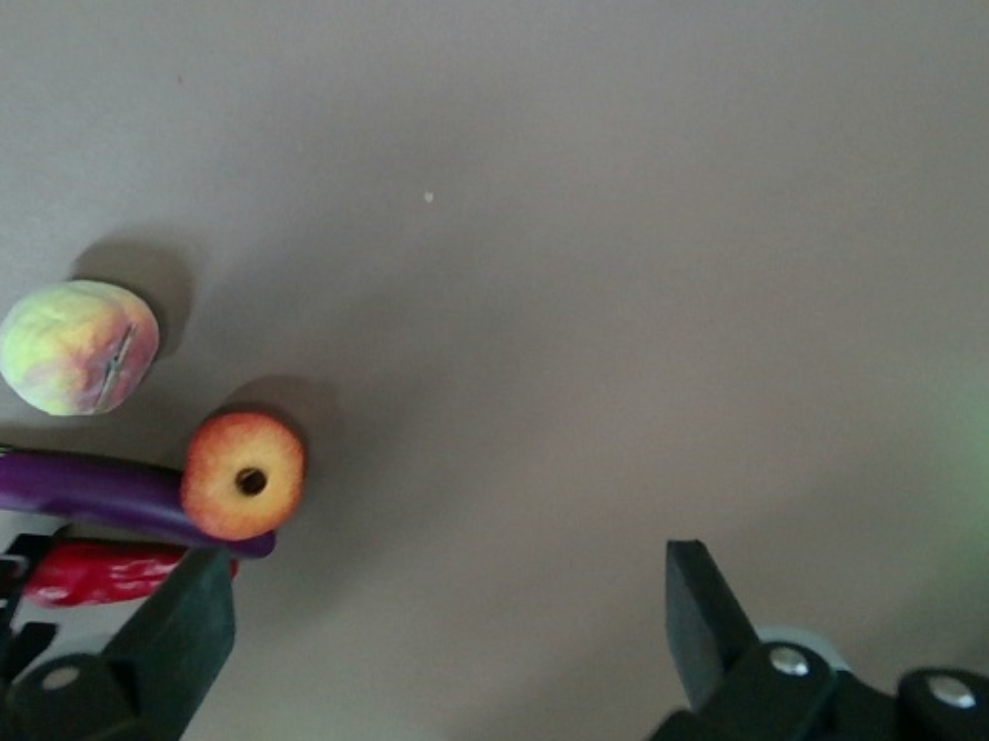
Question: left or right: the round red fruit located at x=241, y=475 position relative to gripper in the image?
Answer: left

Question: In the image, is the peach-like fruit located at x=75, y=347 down or up with respect to the round red fruit located at x=241, y=475?
Answer: up

Question: Hey, can you tell me whether the peach-like fruit located at x=75, y=347 is to the left of the gripper? True or false?
Answer: True

Question: moving the gripper 10 centimeters forward: do the fingertips end up past the round red fruit located at x=241, y=475? True or false?
Answer: False

